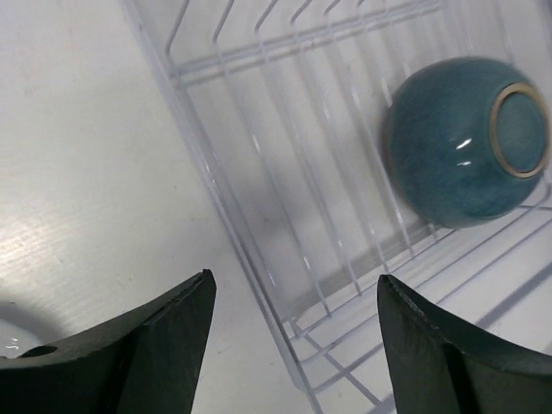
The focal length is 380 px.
> Test item: indicate whether the dish rack at (x=279, y=87) is located left or right of the gripper.
left
> How far should you strafe to line up with the teal-blue bowl at (x=467, y=136)? In meters, please.
right: 0.113 m
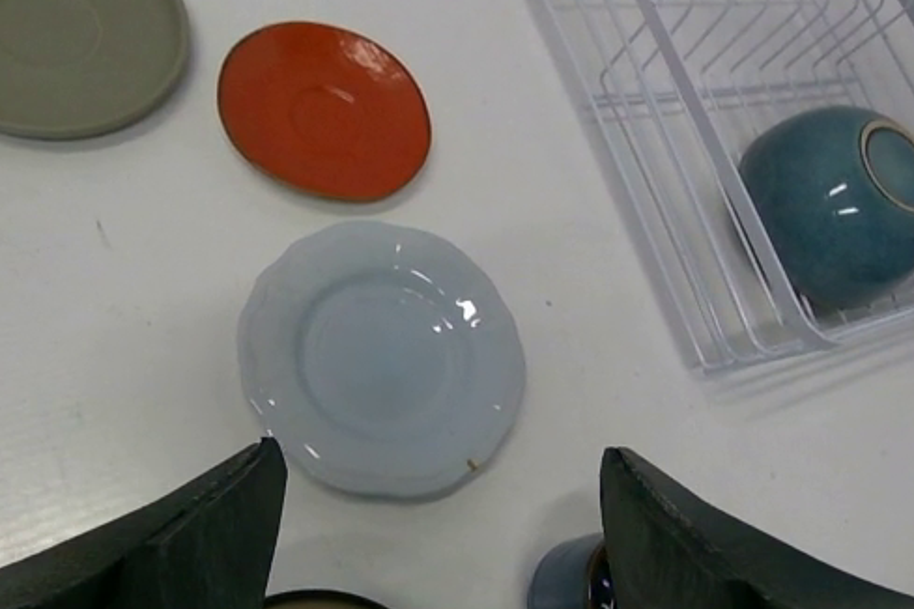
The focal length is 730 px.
> Test item: indicate whether the pale blue-white plate at (x=382, y=359) is located left or right of the gripper.
left
> How far should you strafe to line up with the bowl at (x=842, y=185)? In meters, please.
right: 0.231 m
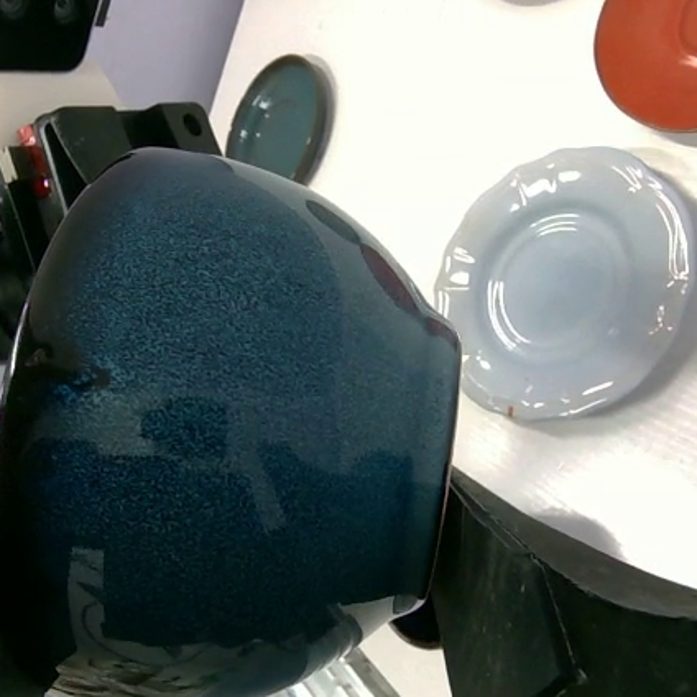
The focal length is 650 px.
> Test item: indicate whether the orange-red plate at (x=683, y=64) is located left or right of the gripper.
right
